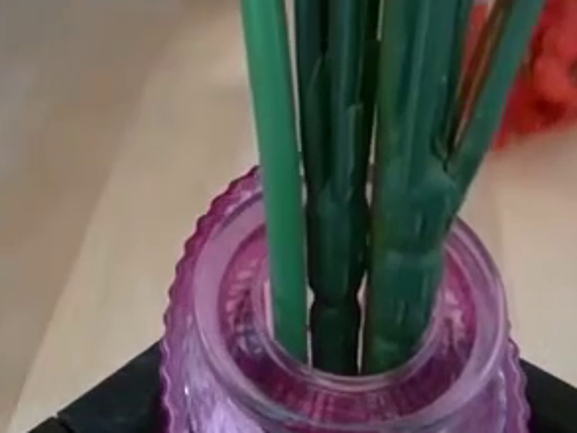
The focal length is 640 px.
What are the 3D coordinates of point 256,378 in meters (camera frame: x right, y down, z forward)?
(-0.004, 0.019, 0.072)

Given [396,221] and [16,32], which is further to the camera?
[16,32]

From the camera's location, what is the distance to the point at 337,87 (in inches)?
2.44

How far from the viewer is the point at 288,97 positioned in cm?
6.1

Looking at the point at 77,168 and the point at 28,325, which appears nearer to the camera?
the point at 28,325

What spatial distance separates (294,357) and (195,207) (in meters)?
0.160

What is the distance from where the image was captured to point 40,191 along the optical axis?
0.231 metres

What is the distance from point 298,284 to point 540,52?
191 mm

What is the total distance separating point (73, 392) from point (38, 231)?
0.066 meters

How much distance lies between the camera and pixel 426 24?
0.188ft

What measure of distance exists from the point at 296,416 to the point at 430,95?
0.036m

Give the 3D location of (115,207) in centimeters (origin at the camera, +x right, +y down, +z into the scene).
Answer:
(-6.3, -0.3, 22.6)

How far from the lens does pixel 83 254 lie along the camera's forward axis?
0.211m

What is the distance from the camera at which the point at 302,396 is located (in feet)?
0.229

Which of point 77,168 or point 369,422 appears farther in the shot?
point 77,168

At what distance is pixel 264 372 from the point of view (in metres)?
0.072

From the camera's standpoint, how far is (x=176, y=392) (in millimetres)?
76
